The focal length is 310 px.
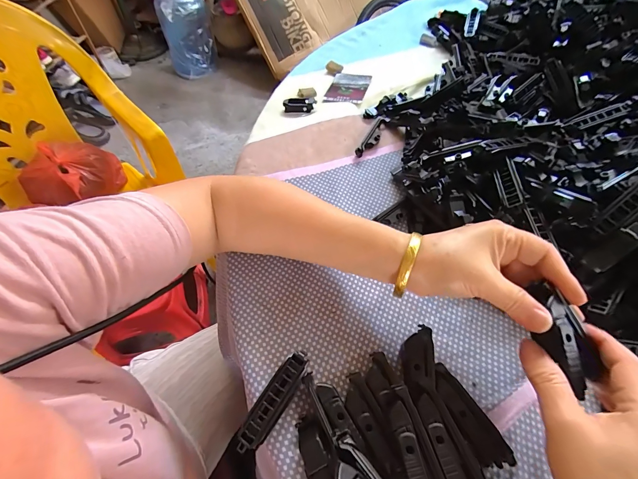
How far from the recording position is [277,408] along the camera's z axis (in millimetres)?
239

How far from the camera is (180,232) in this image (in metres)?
0.264

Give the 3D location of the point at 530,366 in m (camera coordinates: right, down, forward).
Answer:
(0.141, 0.084, 0.206)

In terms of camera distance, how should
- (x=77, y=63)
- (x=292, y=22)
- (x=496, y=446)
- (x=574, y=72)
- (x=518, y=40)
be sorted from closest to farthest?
(x=496, y=446), (x=574, y=72), (x=518, y=40), (x=77, y=63), (x=292, y=22)

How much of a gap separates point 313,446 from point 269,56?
206.2 cm

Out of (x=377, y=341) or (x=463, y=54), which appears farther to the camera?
(x=463, y=54)

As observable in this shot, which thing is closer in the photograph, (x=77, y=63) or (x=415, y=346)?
(x=415, y=346)

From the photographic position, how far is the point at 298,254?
297 mm

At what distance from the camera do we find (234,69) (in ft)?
6.879

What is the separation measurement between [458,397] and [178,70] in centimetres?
254.6

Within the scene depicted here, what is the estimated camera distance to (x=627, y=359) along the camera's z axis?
19.4 centimetres

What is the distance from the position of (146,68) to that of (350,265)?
261.4cm

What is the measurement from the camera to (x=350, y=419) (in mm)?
236

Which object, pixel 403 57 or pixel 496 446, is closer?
pixel 496 446

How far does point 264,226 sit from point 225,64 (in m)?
2.303

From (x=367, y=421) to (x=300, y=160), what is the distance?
300mm

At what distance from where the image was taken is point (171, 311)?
850mm

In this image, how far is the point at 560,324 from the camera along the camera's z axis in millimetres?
208

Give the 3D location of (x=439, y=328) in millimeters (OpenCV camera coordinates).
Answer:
(115, 85, 295)

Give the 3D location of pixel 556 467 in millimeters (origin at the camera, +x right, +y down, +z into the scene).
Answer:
(134, 128, 174)

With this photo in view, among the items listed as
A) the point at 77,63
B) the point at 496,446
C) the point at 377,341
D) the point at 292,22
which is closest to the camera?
the point at 496,446

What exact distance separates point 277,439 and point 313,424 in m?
0.032

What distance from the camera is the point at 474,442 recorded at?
232mm
